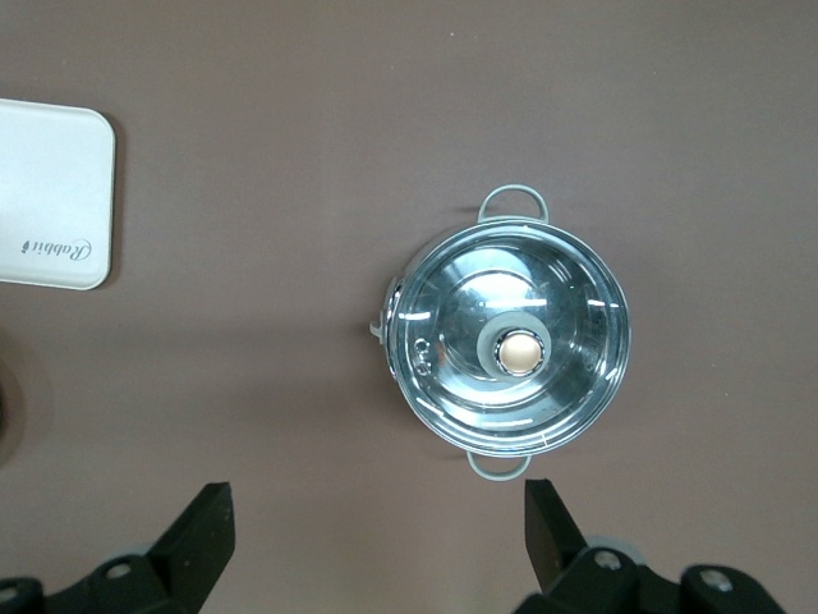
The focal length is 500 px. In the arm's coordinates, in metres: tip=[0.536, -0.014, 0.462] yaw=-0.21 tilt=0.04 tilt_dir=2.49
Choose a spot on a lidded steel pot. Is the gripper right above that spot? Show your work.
Lidded steel pot: pixel (509, 340)
Going straight down, the gripper lands at: (409, 332)
Gap right in the image ~ 0.091 m
Gap up in the image ~ 0.002 m
Image right, in the arm's axes = (cos(yaw), sin(yaw)) = (cos(-0.21), sin(-0.21)) = (0.978, -0.208)
Image up, in the arm's axes = (-sin(yaw), cos(yaw)) = (0.208, 0.978)
Move = gap right * image right + gap up * image up = 0.091 * (0.978, -0.208) + 0.002 * (0.208, 0.978) = (0.089, -0.017) m
Target = tip + move = (0.536, -0.014) + (0.089, -0.017) = (0.625, -0.031) m
Length of the move = sqrt(0.089**2 + (-0.017)**2) = 0.091 m
Lined up (within 0.02 m)? 0.091 >= 0.02, so no
